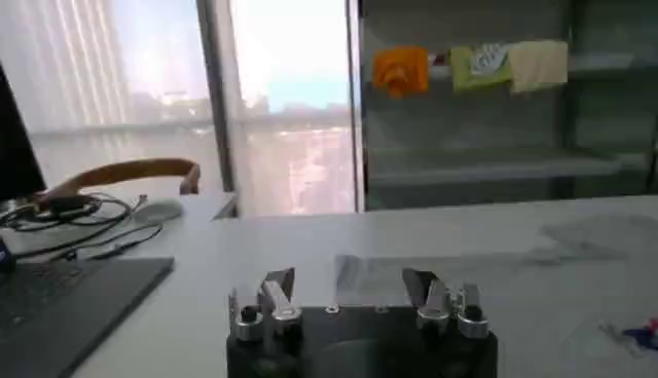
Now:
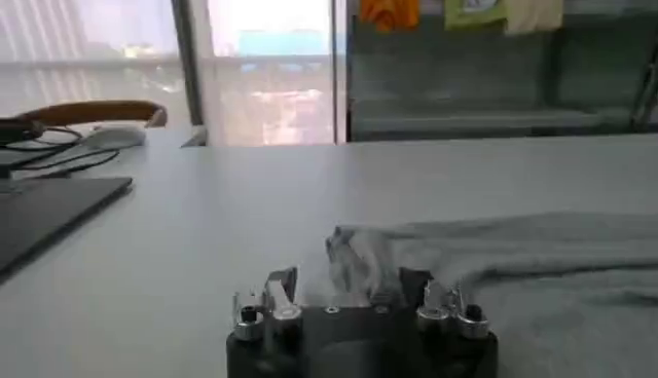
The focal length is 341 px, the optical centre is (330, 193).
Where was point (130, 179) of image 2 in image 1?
[171, 259]
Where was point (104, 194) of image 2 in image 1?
[152, 276]
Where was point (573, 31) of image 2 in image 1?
[583, 82]
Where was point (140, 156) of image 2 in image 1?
[179, 229]
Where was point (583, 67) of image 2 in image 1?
[597, 114]
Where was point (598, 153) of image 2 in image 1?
[599, 220]
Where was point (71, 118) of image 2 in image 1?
[117, 177]
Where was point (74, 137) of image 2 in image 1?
[123, 208]
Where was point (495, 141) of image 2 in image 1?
[500, 206]
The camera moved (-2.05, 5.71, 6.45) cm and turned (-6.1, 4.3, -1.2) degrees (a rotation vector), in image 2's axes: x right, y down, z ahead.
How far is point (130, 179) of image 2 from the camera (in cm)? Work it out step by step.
Match in image 1: (171, 259)
Lens distortion: small
Without the rotation = (171, 259) rotated by (6.1, -4.3, 1.2) degrees = (140, 220)
Disparity in y = 220 - 179 = 41 px
Pixels from centre = 220 - 193 = 27 px
Depth = (focal length · move down - pixels from centre · move ahead) / disparity = (341 · 5.71 - 27 · 6.45) / 41 = (1947.11 - 174.15) / 41 = 1772.96 / 41 = 43.2 cm
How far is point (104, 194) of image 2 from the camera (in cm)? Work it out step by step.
Match in image 1: (152, 276)
Lens distortion: small
Without the rotation = (152, 276) rotated by (6.1, -4.3, 1.2) degrees = (121, 237)
Disparity in y = 237 - 194 = 43 px
Pixels from centre = 237 - 193 = 44 px
Depth = (focal length · move down - pixels from centre · move ahead) / disparity = (341 · 5.71 - 44 · 6.45) / 43 = (1947.11 - 283.8) / 43 = 1663.31 / 43 = 38.7 cm
